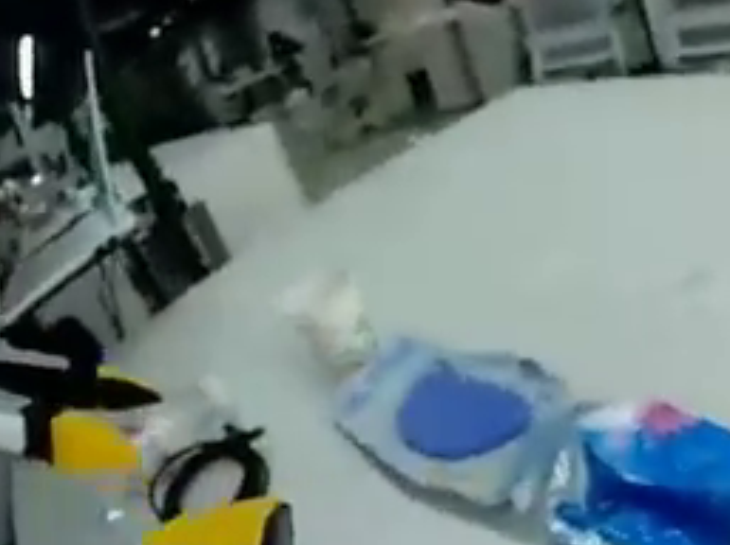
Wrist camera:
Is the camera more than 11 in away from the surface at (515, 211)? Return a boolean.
True
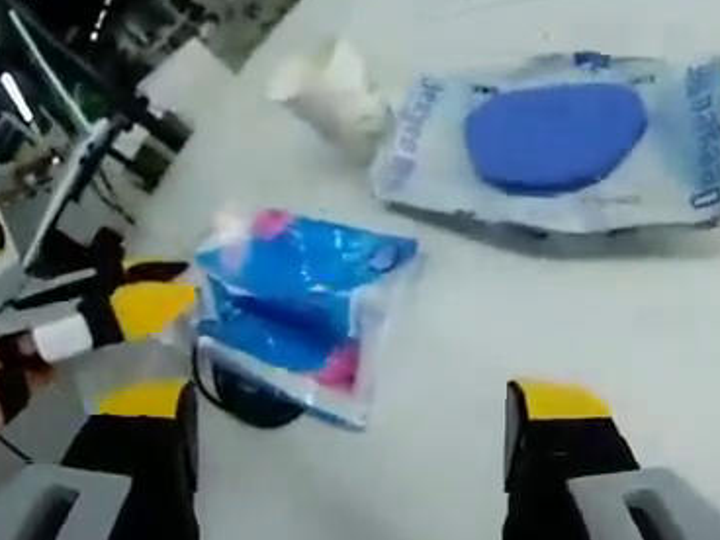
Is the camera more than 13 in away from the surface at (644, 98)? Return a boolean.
False
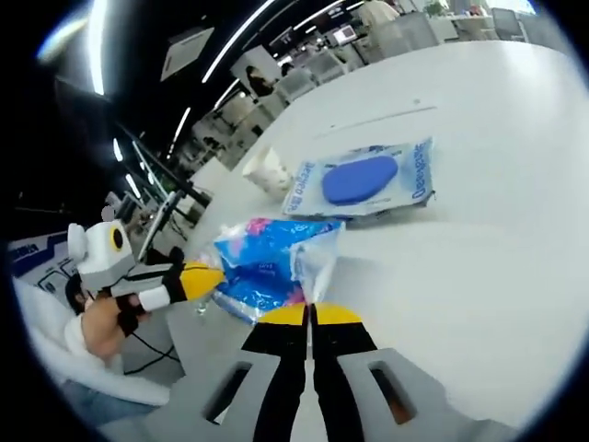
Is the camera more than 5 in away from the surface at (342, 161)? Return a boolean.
True
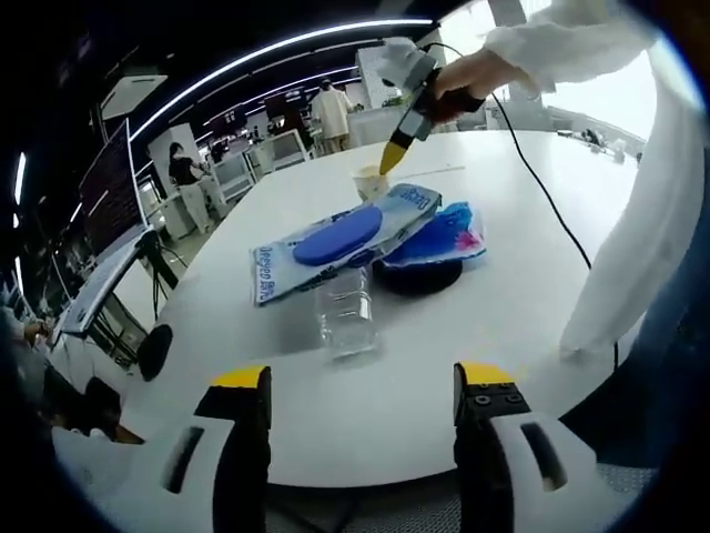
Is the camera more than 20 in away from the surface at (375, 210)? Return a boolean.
False
